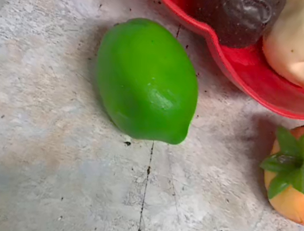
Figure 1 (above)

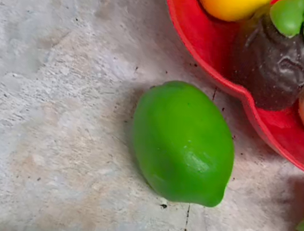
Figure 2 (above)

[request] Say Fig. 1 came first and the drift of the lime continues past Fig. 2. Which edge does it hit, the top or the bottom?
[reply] The bottom
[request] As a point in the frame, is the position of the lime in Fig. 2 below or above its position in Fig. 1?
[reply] Below
